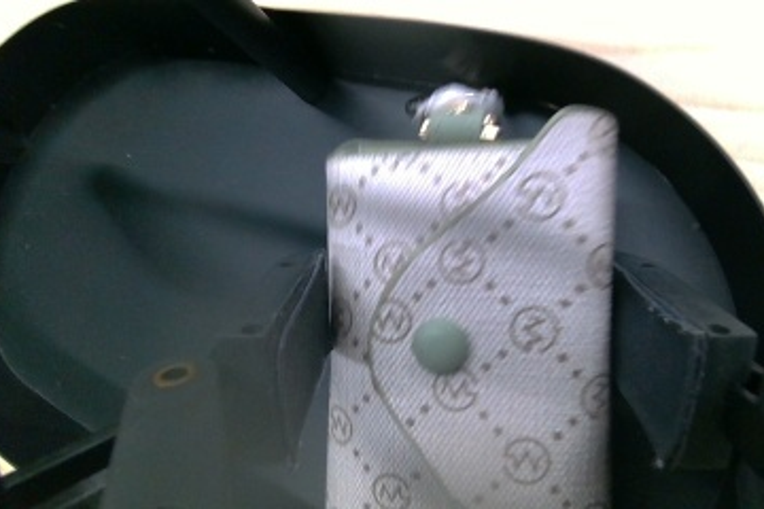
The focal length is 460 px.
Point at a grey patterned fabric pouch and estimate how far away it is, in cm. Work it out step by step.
Position in the image: (470, 319)
Edges: (334, 309), (610, 309)
Span in the image = 610 - 334 = 276 px
Actual span ~ 4.9 cm
Distance from the camera = focal length * actual span / span in the image = 460 * 4.9 / 276 = 8.2 cm
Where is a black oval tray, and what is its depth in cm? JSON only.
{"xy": [98, 244], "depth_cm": 18.2}
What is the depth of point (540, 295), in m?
0.075
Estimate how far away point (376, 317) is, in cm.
8.1
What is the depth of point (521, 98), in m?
0.131
